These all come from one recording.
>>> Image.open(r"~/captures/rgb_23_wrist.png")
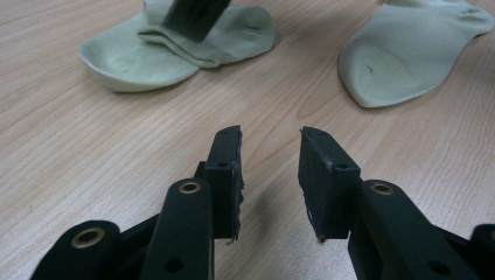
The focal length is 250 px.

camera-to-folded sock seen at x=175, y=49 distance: 176 millimeters
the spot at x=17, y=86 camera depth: 162 millimeters
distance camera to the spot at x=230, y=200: 76 millimeters
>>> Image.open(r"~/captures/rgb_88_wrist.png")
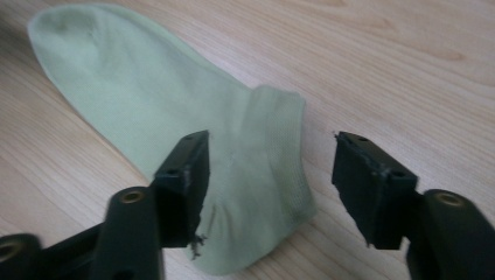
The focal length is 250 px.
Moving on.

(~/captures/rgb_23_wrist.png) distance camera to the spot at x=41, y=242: 112 millimeters
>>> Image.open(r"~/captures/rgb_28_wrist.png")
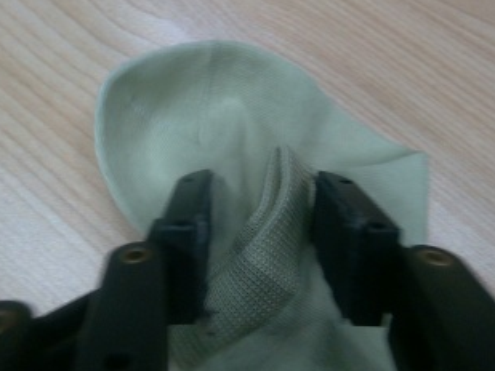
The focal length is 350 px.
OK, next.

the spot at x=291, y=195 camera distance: 95 millimeters
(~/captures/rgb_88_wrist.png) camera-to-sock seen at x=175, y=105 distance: 149 millimeters
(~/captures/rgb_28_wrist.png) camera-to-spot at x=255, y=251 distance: 88 millimeters
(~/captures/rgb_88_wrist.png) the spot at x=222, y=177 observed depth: 121 millimeters
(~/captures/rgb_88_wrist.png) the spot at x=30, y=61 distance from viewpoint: 174 millimeters
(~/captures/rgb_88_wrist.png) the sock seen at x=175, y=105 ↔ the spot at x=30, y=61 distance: 115 millimeters
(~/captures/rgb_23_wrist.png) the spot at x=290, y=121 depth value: 157 millimeters
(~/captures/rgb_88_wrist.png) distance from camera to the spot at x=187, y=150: 83 millimeters
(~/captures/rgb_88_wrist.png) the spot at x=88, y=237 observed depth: 63 millimeters
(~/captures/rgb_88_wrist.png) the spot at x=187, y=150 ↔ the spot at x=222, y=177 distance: 42 millimeters
